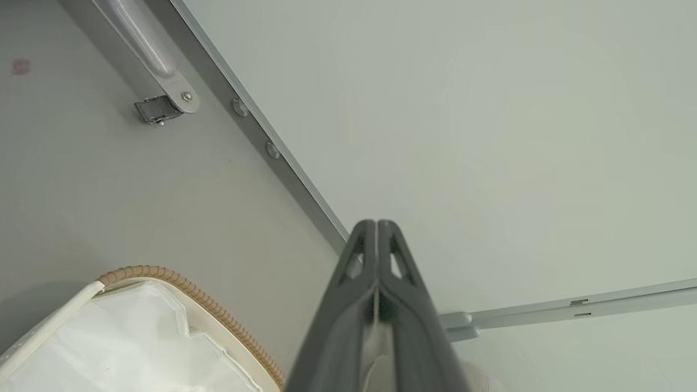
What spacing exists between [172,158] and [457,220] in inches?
20.39

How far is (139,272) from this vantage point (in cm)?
34.2

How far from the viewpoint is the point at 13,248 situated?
0.388 metres

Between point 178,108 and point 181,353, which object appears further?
point 178,108

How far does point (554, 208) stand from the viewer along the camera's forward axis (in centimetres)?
63.8

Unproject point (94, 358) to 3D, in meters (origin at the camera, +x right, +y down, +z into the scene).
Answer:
(-0.255, 0.164, 0.363)

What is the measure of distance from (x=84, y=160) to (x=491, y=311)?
0.840 meters

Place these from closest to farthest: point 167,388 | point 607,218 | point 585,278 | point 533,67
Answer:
1. point 167,388
2. point 533,67
3. point 607,218
4. point 585,278

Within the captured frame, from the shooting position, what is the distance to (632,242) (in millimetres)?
639

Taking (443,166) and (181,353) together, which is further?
(443,166)

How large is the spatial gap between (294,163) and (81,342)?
0.451 metres

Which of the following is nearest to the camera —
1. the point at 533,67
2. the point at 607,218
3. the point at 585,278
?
the point at 533,67

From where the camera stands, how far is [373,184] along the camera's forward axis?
70.5cm

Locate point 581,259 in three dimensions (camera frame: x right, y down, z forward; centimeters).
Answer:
(46.4, 12.5, 69.1)

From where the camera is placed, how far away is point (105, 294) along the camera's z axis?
346 millimetres

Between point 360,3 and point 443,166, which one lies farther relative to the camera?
point 443,166

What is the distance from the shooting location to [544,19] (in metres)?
0.473

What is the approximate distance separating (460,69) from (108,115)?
507 mm

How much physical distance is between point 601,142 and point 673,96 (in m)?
0.106

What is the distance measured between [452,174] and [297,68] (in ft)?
1.051

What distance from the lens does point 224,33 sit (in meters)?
0.599

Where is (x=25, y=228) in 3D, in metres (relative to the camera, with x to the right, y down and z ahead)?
(-0.355, 0.035, 0.403)

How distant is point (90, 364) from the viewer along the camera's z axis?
0.360 metres
